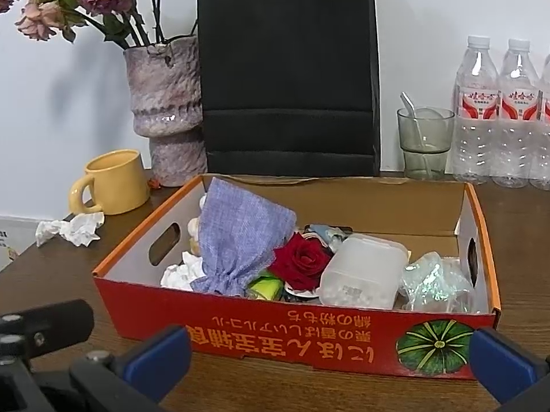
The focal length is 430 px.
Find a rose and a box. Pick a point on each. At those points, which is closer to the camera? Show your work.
Rose: at (300, 264), depth ~ 38.5 cm
Box: at (440, 217), depth ~ 48.9 cm
Comparison: 38.5 < 48.9
Answer: rose
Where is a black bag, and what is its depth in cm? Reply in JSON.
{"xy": [287, 40], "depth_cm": 53.6}
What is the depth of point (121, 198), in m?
0.597
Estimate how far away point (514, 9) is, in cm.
54.2
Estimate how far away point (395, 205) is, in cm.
49.2
